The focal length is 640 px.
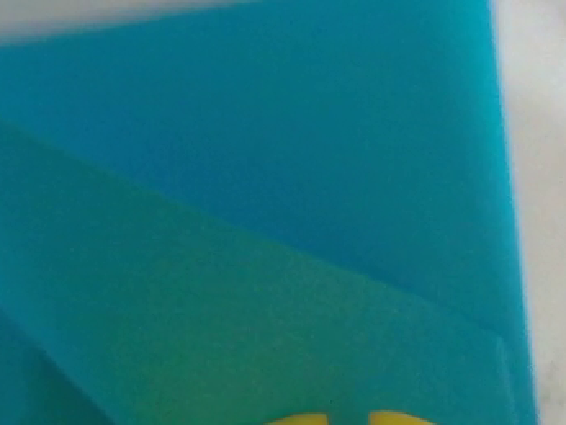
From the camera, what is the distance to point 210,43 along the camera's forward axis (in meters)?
0.077

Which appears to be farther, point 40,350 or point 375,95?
point 375,95

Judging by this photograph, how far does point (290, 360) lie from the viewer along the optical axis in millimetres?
84

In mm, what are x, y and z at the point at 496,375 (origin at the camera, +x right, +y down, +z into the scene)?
(36, 28, 105)

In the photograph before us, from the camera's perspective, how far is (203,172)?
7.7cm

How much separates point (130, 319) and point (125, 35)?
0.102ft

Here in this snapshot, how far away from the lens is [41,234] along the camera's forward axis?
6.7cm

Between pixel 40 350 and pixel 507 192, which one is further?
pixel 507 192

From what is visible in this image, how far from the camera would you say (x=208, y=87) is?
77 mm

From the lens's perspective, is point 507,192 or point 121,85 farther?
point 507,192

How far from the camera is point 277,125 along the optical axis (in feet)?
0.269

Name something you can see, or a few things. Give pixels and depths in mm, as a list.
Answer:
- paper [229,183]: 79 mm

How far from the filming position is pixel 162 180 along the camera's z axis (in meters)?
0.075

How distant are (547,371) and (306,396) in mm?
54

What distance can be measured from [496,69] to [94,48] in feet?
0.196

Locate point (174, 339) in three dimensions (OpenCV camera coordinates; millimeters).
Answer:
(-13, 15, 75)

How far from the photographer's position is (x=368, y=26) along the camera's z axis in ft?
0.283
